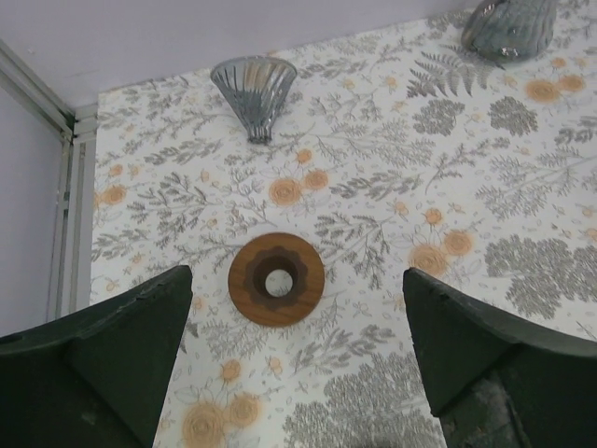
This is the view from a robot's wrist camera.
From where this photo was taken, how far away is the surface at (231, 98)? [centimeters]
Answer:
45.0 cm
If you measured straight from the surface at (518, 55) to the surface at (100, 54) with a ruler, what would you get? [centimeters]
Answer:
56.6 cm
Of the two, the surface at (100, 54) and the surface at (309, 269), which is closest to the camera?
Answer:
the surface at (309, 269)
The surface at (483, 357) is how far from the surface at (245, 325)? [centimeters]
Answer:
32.3 cm
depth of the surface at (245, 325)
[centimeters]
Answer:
38.2 cm
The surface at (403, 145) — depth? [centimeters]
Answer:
45.5 cm
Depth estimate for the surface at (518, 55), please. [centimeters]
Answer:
48.1 cm
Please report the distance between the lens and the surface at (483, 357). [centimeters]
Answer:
8.3 cm
